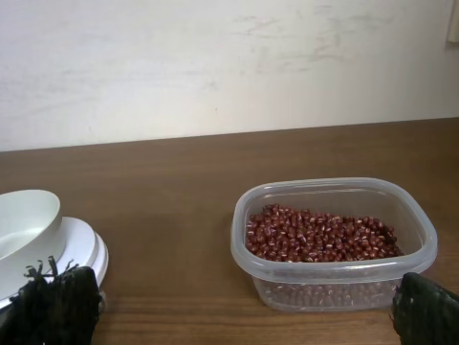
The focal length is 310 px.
**For alignment with the small round white bowl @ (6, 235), what lateral step should the arm take?
Options: 26cm to the right | 26cm to the left**
26cm to the left

**Given the gripper's current pointing direction, how far ahead of the fingertips is the small round white bowl?
Options: 20cm | 4cm | 9cm | 42cm**
20cm

